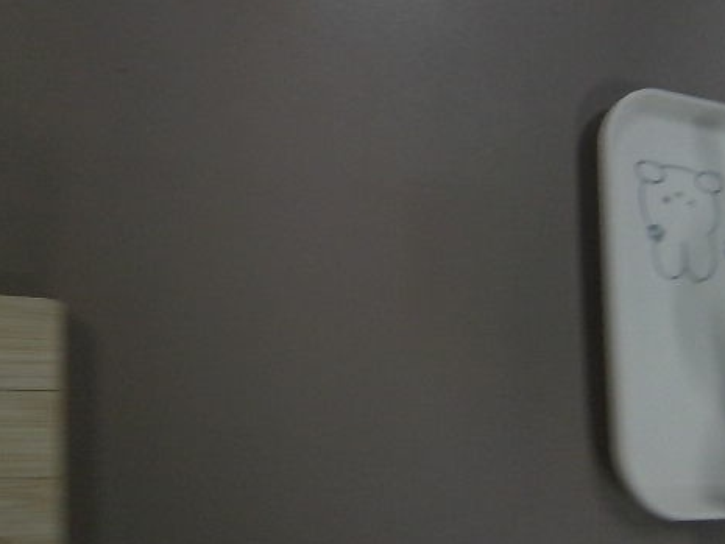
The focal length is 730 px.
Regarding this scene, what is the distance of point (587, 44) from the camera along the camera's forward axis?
1.279ft

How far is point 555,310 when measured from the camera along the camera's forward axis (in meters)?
0.362

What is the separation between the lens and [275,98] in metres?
0.317

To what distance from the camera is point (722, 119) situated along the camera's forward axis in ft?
1.381

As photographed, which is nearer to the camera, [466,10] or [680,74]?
[466,10]

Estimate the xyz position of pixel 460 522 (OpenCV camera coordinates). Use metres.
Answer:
(0.044, 0.112, 0.330)

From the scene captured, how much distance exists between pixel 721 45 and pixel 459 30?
0.577 ft

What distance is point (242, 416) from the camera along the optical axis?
299 millimetres

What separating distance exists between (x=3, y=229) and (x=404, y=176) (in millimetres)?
173

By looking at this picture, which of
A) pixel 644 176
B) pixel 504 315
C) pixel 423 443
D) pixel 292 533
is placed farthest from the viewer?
pixel 644 176

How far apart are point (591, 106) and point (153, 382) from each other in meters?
0.262

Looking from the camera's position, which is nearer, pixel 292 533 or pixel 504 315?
pixel 292 533

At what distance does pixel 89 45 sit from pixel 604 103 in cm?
26.0

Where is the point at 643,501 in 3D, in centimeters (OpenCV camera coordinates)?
(13.8, 11.3, 36.8)

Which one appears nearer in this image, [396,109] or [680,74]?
[396,109]

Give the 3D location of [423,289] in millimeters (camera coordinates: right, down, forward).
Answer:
(28, 8, 335)

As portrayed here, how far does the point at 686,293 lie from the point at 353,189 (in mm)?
195

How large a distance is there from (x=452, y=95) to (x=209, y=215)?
0.135m

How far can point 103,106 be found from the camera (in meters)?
0.289

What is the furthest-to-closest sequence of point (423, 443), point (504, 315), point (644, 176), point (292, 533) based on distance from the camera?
point (644, 176), point (504, 315), point (423, 443), point (292, 533)

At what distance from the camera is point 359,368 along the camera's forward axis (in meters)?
0.319

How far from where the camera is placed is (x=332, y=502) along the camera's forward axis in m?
0.308

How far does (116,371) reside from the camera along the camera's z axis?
282 millimetres
